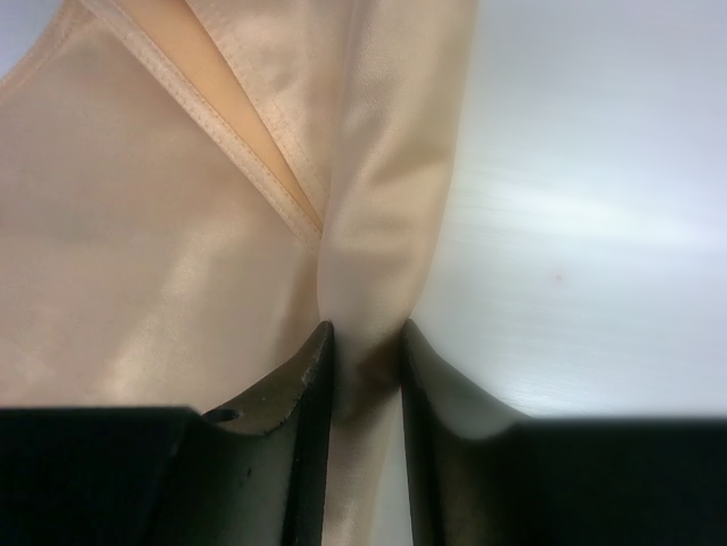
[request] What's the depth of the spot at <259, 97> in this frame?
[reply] around 6.3 in
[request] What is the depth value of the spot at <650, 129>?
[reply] around 5.7 in
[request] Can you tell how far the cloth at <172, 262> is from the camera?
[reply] around 6.7 in
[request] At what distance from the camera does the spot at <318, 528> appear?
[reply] around 3.9 in
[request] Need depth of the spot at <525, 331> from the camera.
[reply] around 6.0 in
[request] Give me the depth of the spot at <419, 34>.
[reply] around 5.3 in
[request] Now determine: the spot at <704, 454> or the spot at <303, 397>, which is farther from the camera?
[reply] the spot at <303, 397>
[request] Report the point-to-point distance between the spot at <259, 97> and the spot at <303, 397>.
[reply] around 4.7 in
